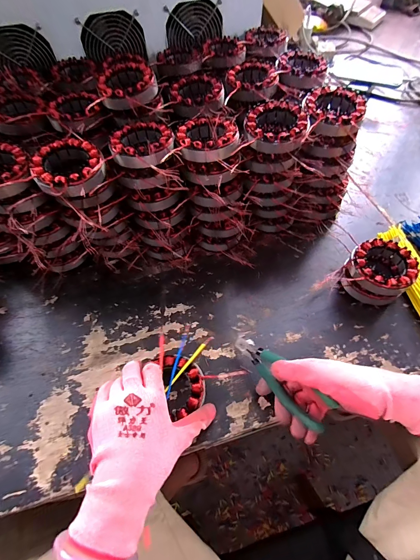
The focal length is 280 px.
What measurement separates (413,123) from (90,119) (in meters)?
0.773

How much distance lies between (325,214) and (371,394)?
1.116ft

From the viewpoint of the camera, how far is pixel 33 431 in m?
0.342

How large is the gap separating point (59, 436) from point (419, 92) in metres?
1.137

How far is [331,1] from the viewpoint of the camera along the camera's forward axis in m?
1.057

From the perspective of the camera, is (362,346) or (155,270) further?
(155,270)

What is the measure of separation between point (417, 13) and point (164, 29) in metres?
1.159

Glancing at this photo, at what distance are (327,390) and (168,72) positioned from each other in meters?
0.615

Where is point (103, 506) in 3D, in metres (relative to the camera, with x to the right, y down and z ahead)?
(-0.086, 0.183, 0.224)

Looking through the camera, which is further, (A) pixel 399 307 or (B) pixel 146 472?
(A) pixel 399 307

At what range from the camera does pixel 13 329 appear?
42.1 centimetres

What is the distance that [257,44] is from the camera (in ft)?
1.773

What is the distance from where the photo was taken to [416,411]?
25.9cm

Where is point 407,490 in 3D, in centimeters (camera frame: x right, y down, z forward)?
(27.8, 29.7, 39.1)

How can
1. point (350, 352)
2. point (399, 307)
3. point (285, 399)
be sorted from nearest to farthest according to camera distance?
point (285, 399)
point (350, 352)
point (399, 307)

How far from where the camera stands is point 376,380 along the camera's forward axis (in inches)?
10.58

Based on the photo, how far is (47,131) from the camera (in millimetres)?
428

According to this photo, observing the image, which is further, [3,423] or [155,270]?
[155,270]

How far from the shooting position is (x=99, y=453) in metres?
0.248

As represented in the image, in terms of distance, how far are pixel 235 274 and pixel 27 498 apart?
38.5 cm

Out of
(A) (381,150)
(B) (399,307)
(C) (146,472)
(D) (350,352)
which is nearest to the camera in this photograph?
(C) (146,472)

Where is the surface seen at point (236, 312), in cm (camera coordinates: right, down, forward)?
(4.2, 5.1, 43.0)

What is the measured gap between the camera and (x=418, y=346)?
1.284 ft
